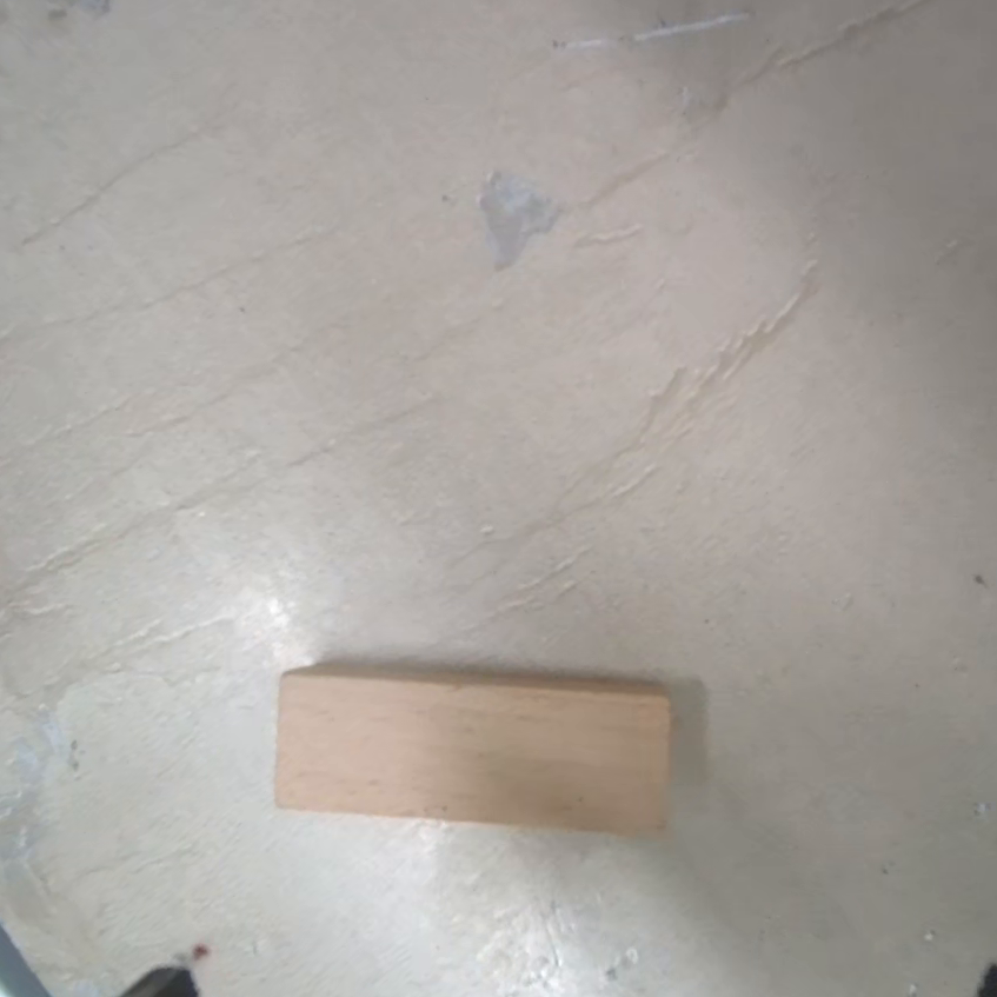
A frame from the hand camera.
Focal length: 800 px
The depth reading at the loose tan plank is 14.9 cm.
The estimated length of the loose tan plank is 7.5 cm.
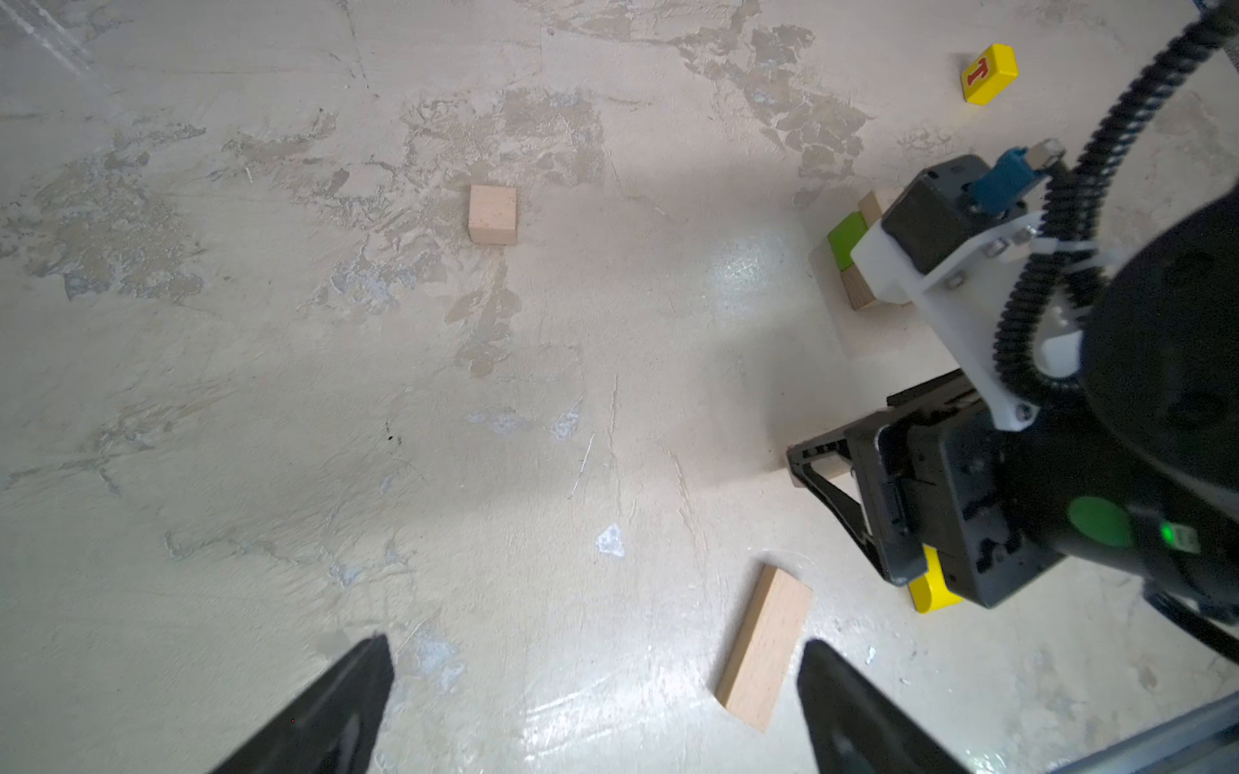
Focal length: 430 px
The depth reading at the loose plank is 23.8 cm.
